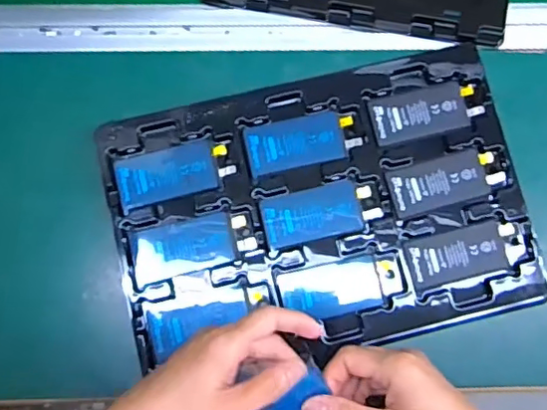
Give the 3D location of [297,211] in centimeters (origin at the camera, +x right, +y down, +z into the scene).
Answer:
(2.0, 0.5, 48.3)

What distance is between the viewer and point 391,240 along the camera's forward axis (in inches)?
18.70

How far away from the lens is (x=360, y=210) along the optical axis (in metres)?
0.484

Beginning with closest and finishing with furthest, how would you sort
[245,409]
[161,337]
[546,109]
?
[245,409] < [161,337] < [546,109]

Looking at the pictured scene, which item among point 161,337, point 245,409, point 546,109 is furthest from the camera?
point 546,109

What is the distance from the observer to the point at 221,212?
0.484 meters

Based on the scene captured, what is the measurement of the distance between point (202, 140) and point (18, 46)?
7.76 inches

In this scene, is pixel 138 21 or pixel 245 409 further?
pixel 138 21

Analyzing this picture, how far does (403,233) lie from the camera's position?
1.563 feet

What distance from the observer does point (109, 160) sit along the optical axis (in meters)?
0.487

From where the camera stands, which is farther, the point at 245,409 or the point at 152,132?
the point at 152,132

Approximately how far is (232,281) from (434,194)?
0.182 m

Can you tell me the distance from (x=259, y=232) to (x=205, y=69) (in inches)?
7.08

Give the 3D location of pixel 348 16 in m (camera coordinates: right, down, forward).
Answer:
(0.067, -0.169, 0.520)

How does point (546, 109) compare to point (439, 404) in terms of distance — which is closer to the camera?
point (439, 404)

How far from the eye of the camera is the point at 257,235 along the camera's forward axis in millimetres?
482

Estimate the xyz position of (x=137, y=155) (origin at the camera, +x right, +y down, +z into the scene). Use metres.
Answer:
(-0.112, -0.041, 0.490)

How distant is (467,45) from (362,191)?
0.160 meters

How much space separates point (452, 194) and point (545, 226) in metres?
0.099

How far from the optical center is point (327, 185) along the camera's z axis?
0.487 m

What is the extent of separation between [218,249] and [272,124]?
11.4 cm

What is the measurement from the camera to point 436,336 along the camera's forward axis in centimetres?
47.6

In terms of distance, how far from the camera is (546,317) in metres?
0.504
